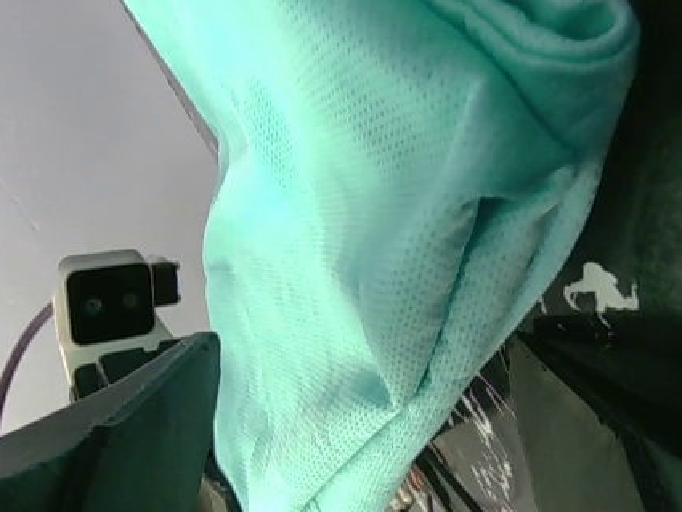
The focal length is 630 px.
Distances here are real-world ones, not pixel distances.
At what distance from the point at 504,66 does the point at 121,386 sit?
8.1 cm

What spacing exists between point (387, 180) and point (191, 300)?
0.76 metres

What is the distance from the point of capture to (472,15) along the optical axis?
3.03 inches

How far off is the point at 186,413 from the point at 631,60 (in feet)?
0.32

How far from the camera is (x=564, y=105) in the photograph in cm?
7.4

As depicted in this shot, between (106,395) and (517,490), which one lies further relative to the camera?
(517,490)

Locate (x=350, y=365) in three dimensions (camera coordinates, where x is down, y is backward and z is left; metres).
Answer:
(0.022, -0.126, -0.002)

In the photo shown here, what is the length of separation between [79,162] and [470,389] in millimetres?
604

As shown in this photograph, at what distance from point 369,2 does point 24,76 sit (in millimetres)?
684

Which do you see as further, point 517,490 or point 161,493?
point 517,490

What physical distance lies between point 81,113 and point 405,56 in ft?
2.26

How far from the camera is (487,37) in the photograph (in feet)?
0.25

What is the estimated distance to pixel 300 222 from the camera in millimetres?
127

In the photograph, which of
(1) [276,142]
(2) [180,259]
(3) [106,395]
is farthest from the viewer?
(2) [180,259]

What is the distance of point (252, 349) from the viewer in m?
0.17

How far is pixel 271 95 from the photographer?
4.51 inches

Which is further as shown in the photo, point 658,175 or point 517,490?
point 517,490

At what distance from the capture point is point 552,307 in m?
0.12

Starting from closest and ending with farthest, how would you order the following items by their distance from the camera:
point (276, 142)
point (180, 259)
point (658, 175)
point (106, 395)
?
point (658, 175) < point (106, 395) < point (276, 142) < point (180, 259)

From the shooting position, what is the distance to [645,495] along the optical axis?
0.07 meters

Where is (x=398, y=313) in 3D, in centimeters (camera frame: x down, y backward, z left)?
(0.9, -9.5, -0.9)

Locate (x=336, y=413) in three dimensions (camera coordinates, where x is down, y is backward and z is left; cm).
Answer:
(3.4, -13.5, 0.1)

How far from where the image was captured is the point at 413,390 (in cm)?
10.9
